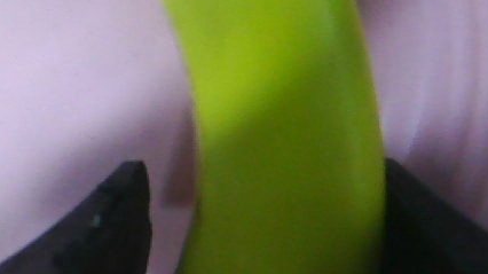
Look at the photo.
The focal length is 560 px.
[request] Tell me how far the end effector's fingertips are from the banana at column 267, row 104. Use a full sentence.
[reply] The Euclidean distance from the gripper fingertips to the banana at column 267, row 104 is 1.4 inches.
